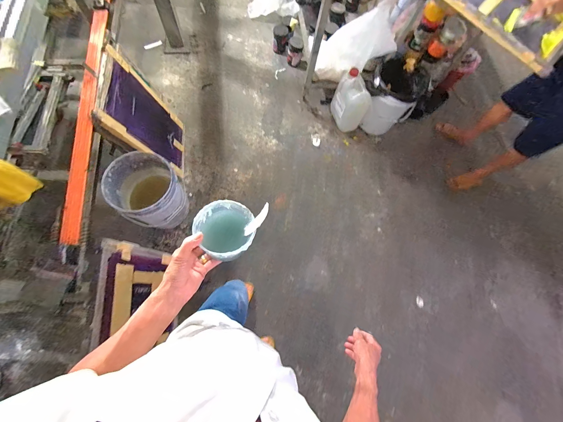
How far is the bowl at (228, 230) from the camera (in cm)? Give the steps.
Edge pixels: (191, 231), (256, 231)
Real span ~ 12.7 cm
Span in the image = 256 - 191 = 65 px
Focal length ~ 240 px
Distance from the camera = focal length * real span / span in the image = 240 * 12.7 / 65 = 46.9 cm
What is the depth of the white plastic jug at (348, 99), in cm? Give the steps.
Edge pixels: (363, 79), (337, 127)
Real span ~ 34.2 cm
Span in the image = sqrt((363 - 337)**2 + (127 - 79)**2) = 55 px
Distance from the camera = focal length * real span / span in the image = 240 * 34.2 / 55 = 149.2 cm
